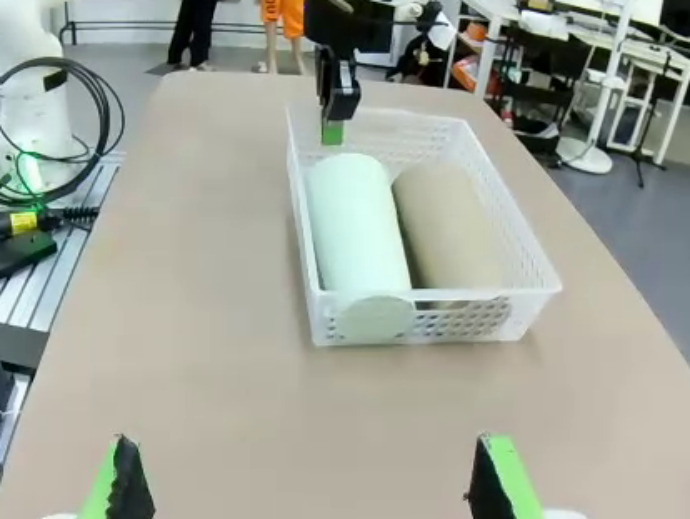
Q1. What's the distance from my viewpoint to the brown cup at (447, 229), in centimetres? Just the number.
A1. 52.4

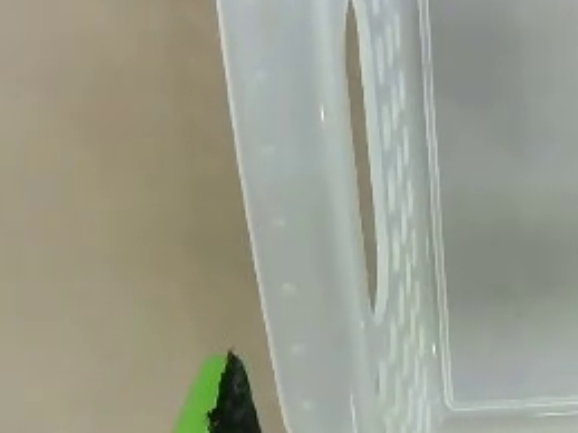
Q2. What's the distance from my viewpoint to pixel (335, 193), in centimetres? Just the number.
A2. 11.2

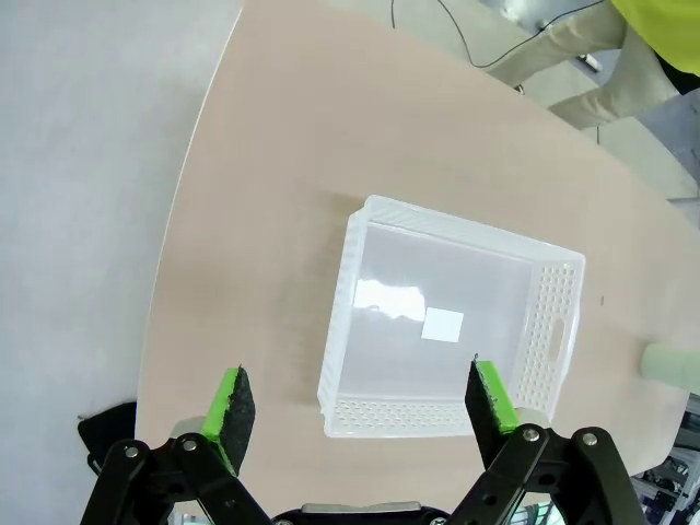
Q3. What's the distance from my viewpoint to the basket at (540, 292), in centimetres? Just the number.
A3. 46.8

